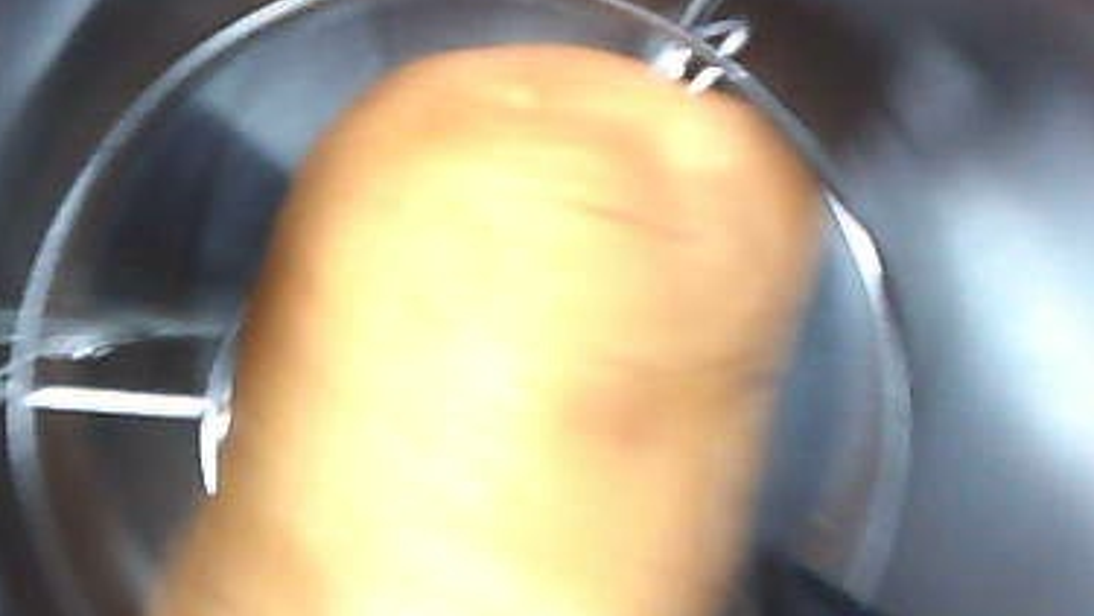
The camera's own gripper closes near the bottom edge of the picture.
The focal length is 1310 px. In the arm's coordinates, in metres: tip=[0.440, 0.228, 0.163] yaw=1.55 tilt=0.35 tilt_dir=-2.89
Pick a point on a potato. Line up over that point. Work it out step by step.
Potato: at (485, 489)
Going straight down, the gripper lands at: (387, 606)
Error right in the picture ≈ 0.009 m
Error up in the picture ≈ 0.012 m
Picture right, in the arm's axes = (cos(yaw), sin(yaw)) = (cos(1.55), sin(1.55)) = (0.021, 1.000)
Picture up, in the arm's axes = (-sin(yaw), cos(yaw)) = (-1.000, 0.021)
Move = error right · picture right + error up · picture up = 0.009 · (0.021, 1.000) + 0.012 · (-1.000, 0.021) = (-0.012, 0.009) m
New position = tip + move = (0.440, 0.228) + (-0.012, 0.009) = (0.428, 0.237) m
Distance to move = √((-0.012)² + 0.009²) = 0.015 m
Lined up before the move (within 0.02 m)? 0.015 < 0.02, so yes
